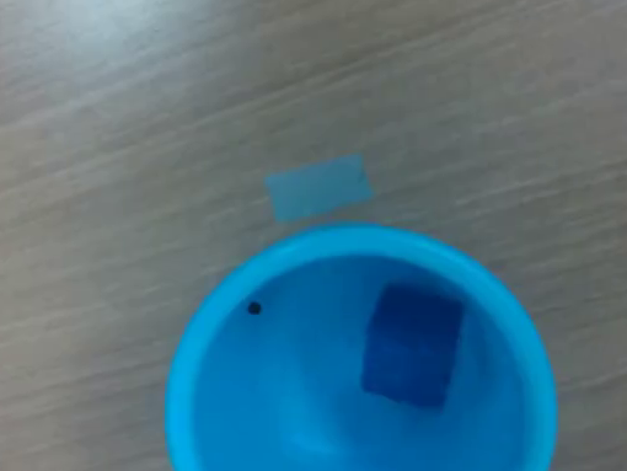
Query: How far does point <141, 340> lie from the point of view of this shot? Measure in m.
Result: Approximately 0.264 metres.
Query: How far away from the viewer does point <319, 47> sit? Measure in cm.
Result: That's 24.7 centimetres.
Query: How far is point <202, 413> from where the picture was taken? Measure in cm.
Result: Close to 20.7 centimetres.
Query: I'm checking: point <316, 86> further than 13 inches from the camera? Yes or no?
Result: No
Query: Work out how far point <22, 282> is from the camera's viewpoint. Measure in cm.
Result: 26.0 centimetres.
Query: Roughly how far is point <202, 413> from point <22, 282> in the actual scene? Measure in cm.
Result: Straight line: 9.5 centimetres.
